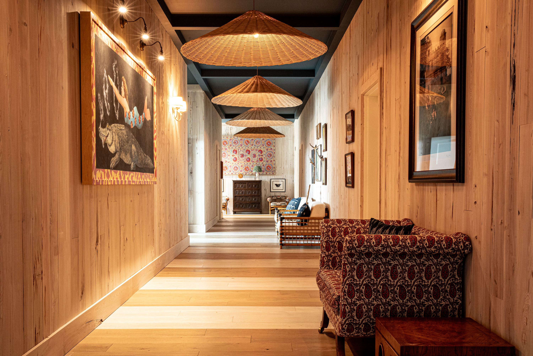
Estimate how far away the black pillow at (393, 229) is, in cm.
254.9
